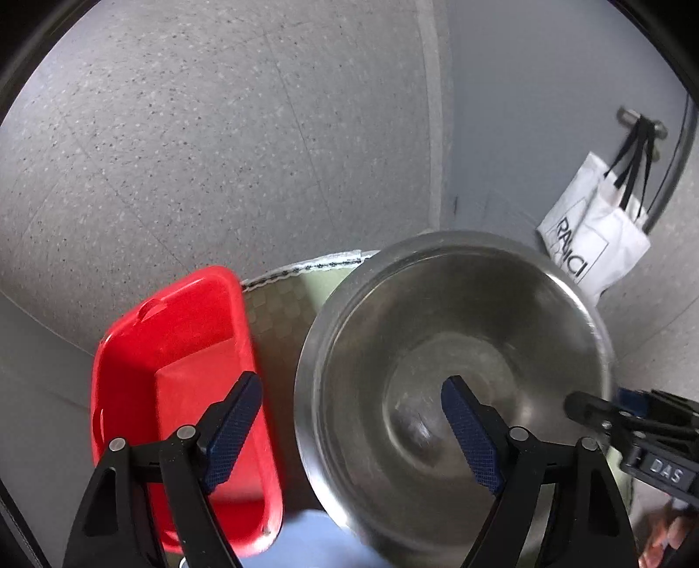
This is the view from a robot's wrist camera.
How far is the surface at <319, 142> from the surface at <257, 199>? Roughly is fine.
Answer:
It's about 21cm.
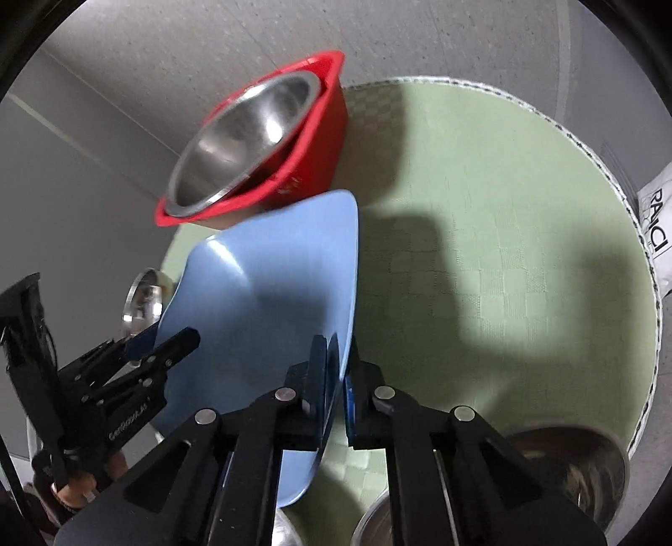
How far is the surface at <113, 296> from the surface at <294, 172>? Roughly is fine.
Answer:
It's about 107cm.
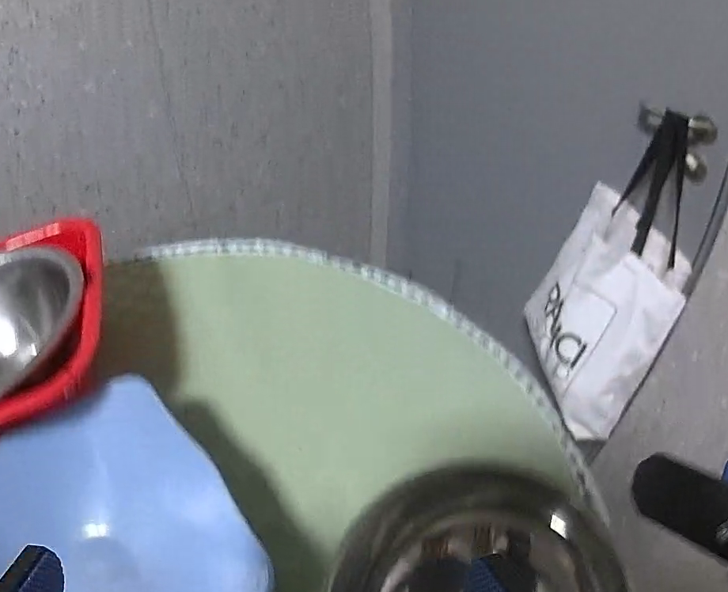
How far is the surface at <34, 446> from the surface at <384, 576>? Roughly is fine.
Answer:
It's about 22cm.
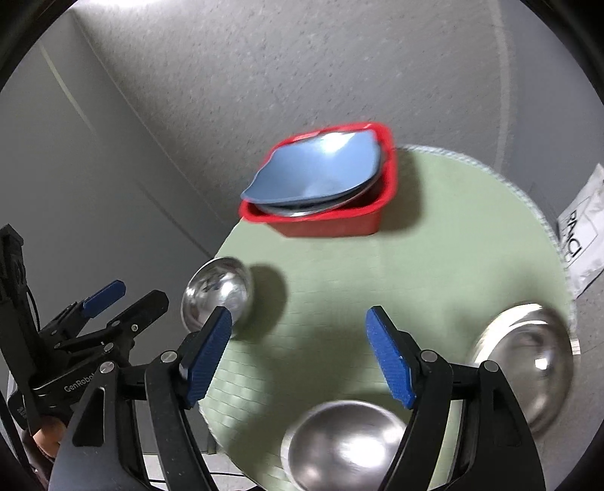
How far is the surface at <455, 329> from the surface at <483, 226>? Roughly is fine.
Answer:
It's about 16cm.
